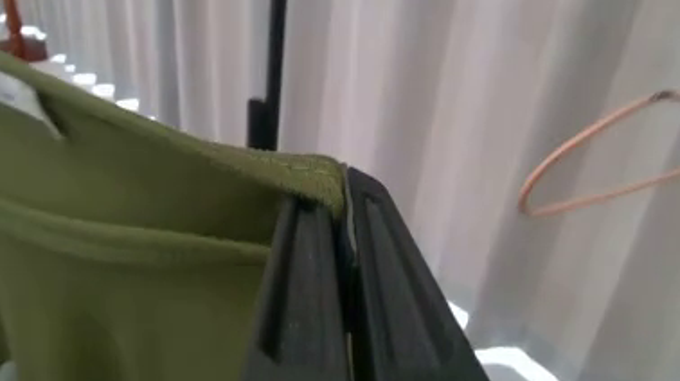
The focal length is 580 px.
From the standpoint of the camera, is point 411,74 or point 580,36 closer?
point 580,36

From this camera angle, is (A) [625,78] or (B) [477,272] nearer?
(A) [625,78]

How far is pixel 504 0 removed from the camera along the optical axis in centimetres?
121.9

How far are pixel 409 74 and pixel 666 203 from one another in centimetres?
61.6

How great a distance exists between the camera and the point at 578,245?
1.253 metres

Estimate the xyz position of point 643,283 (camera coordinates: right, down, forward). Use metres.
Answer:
(0.582, 0.180, 1.173)

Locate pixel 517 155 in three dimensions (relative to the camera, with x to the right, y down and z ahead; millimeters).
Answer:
(377, -75, 1294)

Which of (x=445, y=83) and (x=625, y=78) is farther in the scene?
(x=445, y=83)

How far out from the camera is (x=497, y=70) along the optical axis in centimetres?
127.5

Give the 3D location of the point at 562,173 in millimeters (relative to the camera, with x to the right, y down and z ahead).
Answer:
(448, -34, 1229)

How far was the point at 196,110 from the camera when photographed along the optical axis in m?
2.077

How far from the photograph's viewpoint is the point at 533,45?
1.207m

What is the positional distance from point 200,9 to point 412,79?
86.4 cm

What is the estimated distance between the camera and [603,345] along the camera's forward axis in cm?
126.2

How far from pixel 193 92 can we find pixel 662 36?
147.3 centimetres

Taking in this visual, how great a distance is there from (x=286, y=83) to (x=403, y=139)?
439mm

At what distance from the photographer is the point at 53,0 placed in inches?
105.40

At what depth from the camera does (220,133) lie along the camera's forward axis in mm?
1991

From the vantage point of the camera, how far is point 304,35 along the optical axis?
5.421 feet

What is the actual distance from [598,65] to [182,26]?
133.5 cm

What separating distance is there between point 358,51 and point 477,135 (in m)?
0.392
